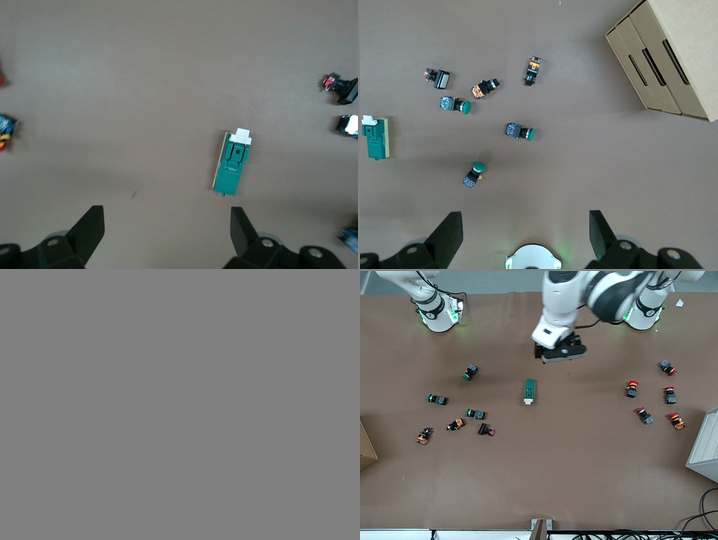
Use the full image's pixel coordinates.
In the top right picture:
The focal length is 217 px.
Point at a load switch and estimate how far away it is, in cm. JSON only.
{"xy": [375, 139], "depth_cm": 62.0}
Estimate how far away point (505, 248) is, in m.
0.73
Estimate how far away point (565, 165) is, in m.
0.67
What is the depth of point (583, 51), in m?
0.60
